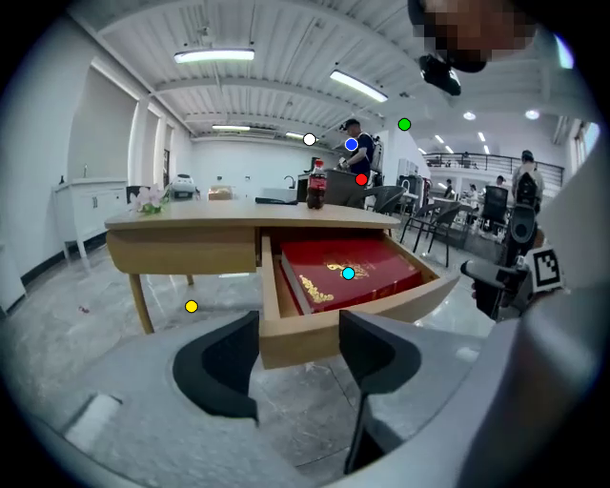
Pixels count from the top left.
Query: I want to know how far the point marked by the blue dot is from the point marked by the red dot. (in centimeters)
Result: Roughly 483 cm in a straight line.
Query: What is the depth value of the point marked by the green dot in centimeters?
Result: 250 cm from the camera.
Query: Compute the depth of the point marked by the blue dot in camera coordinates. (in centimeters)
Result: Depth: 481 cm.
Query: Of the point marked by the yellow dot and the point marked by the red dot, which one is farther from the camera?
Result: The more distant is the point marked by the red dot.
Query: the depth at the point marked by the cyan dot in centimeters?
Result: Maybe 24 cm.
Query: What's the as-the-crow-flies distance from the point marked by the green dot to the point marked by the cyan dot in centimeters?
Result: Around 448 cm.
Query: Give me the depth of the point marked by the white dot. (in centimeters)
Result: The camera is 471 cm from the point marked by the white dot.
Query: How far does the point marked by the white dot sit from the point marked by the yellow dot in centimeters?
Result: Roughly 593 cm in a straight line.
